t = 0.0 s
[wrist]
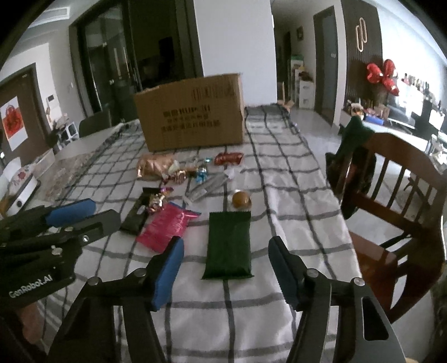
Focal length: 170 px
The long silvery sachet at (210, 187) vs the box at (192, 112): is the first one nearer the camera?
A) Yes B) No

A

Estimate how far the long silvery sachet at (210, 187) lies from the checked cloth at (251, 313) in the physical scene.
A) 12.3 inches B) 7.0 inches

B

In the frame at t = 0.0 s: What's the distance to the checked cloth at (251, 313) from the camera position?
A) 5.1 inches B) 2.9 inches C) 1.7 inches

A

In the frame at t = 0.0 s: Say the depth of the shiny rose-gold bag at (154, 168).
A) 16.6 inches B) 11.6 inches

B

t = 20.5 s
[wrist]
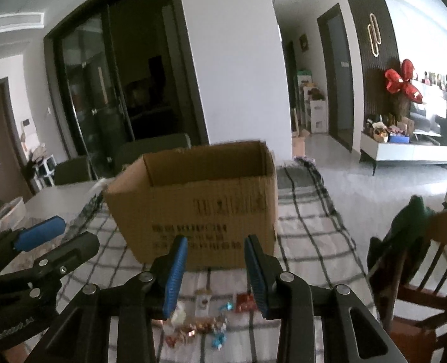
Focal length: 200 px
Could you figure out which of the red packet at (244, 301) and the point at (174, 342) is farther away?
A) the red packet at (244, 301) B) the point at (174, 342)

A

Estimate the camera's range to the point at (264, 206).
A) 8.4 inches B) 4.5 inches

A

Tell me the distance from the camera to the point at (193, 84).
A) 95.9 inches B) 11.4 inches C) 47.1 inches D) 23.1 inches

C

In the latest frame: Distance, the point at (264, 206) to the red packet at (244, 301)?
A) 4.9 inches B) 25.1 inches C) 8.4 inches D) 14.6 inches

A

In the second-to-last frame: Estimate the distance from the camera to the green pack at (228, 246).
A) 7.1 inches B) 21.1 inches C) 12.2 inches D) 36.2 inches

A

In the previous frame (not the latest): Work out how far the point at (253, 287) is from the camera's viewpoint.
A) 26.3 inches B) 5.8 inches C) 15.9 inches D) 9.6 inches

B

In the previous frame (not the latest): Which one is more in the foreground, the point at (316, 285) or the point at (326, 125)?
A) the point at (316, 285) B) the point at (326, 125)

A

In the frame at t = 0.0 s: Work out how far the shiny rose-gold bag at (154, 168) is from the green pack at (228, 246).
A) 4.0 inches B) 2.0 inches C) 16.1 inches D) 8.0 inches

D

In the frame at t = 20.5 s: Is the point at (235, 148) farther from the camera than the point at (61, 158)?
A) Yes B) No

B

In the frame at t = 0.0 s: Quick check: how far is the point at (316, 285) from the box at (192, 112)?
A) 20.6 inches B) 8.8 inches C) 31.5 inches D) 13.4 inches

D

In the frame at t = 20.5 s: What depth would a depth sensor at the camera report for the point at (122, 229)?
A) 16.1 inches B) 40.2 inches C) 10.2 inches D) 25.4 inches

C

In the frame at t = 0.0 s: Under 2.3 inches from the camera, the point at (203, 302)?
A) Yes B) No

B

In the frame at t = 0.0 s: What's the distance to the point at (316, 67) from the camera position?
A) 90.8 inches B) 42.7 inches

A

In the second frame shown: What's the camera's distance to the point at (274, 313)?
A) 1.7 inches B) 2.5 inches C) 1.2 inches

B

